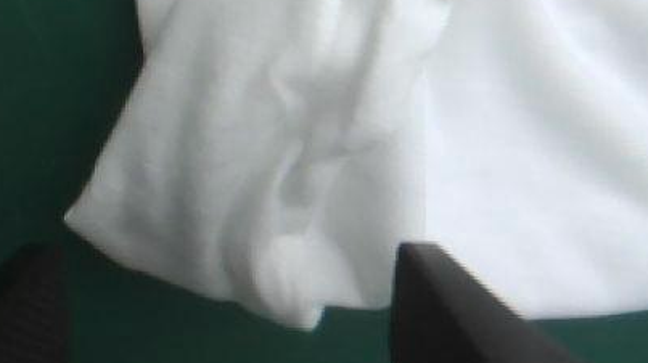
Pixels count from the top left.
Is the cloth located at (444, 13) left or right of the gripper, and by how much, in cm? No need to be exact. Write numbers in words.

right: four centimetres

How far forward, along the gripper's axis, is the cloth from the tips of the jaws, in cm? No need to be exact. Write numbers in words.

four centimetres

image from the wrist: is it up or down to get on the cloth

up

